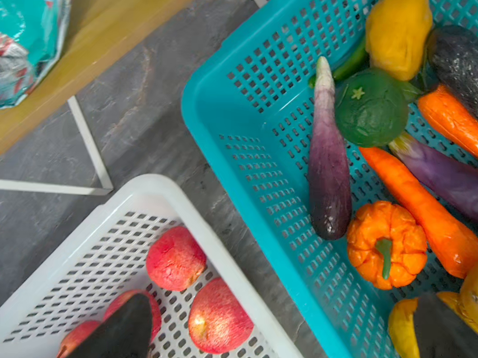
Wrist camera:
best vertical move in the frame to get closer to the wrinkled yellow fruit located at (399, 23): up
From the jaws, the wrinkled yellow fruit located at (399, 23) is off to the right as seen in the photo.
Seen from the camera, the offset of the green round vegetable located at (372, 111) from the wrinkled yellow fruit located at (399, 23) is 3 cm left, 7 cm down and 1 cm back.
